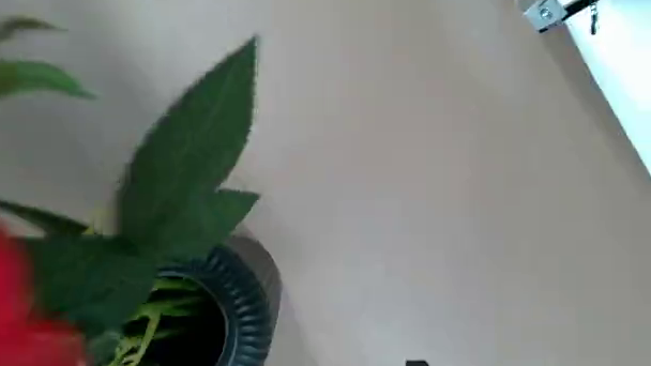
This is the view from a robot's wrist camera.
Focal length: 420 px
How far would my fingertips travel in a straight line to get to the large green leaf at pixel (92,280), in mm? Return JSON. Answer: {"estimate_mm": 78}
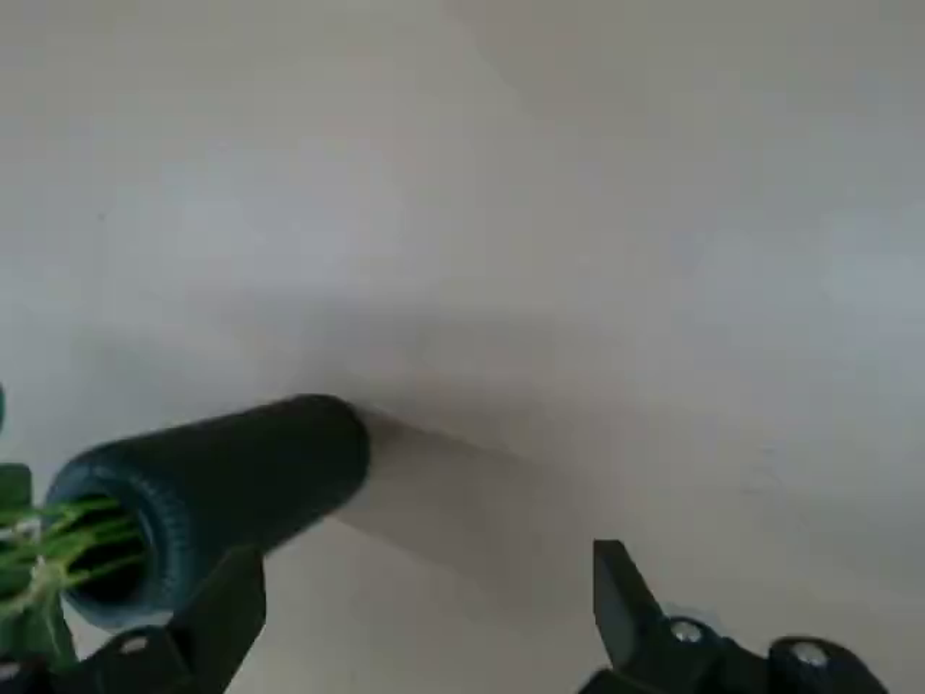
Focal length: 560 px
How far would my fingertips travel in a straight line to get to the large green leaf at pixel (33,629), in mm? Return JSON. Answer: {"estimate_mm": 219}
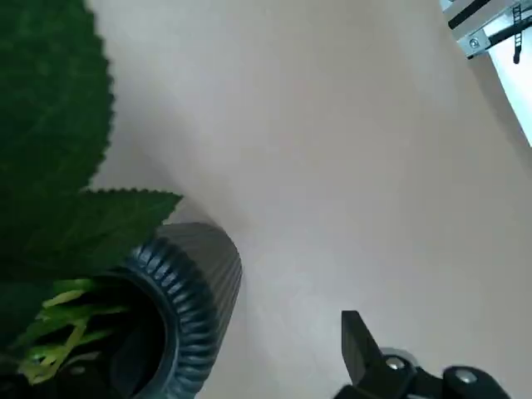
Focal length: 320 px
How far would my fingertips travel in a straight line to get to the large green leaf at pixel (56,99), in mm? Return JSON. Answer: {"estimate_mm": 118}
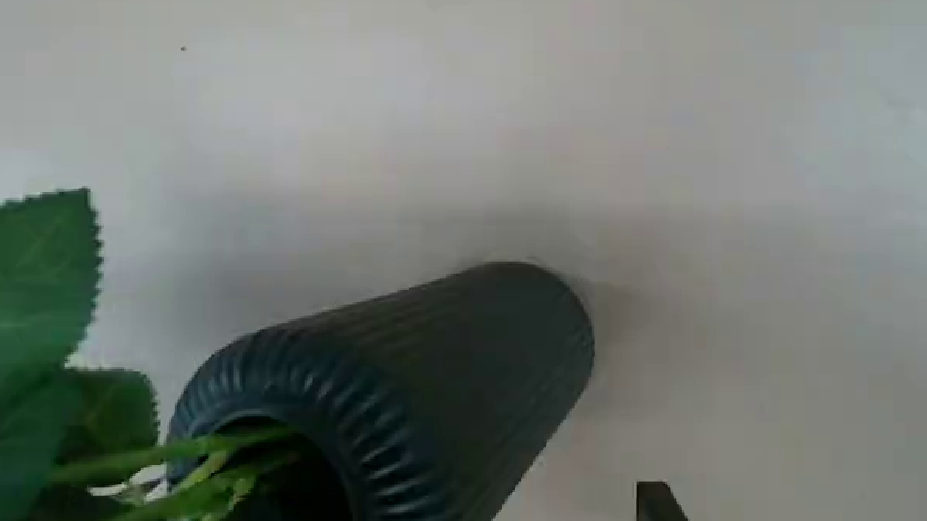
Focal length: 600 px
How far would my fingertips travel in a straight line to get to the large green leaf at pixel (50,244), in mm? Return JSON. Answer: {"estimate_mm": 107}
